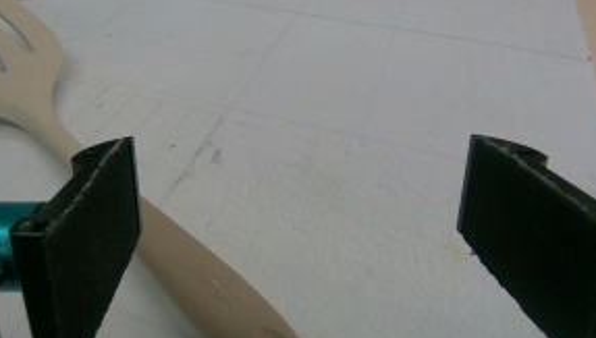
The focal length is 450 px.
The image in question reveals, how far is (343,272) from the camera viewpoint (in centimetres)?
18.3

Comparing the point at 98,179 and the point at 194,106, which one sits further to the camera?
the point at 194,106

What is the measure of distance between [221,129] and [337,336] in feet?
0.404

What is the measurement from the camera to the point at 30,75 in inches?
9.73

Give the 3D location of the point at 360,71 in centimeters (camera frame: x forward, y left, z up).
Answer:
(28.3, -3.8, 6.1)

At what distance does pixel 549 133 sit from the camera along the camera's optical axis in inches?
9.73

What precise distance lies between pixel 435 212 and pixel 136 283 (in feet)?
0.426

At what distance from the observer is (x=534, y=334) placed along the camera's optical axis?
0.169 m

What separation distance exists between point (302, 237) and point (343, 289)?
0.028 m

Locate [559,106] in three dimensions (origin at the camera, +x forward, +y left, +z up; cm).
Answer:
(26.3, -14.4, 3.5)

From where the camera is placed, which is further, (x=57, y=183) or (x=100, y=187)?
(x=57, y=183)

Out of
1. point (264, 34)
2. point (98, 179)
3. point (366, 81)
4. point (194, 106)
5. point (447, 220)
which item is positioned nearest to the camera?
point (98, 179)

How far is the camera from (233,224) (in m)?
0.196

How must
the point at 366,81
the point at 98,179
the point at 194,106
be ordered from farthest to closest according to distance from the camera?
the point at 366,81 → the point at 194,106 → the point at 98,179

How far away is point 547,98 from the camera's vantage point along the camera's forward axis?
26.8 centimetres

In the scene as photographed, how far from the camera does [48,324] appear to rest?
64mm

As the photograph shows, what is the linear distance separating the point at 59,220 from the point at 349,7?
1.044ft

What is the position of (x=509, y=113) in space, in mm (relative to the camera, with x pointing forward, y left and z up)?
(258, -115, 31)

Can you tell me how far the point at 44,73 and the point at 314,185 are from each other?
0.174m

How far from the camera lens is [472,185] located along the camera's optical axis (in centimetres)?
10.3

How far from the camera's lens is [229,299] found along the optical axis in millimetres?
162

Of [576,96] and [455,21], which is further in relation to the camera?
[455,21]

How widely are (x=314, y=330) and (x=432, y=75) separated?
181 millimetres
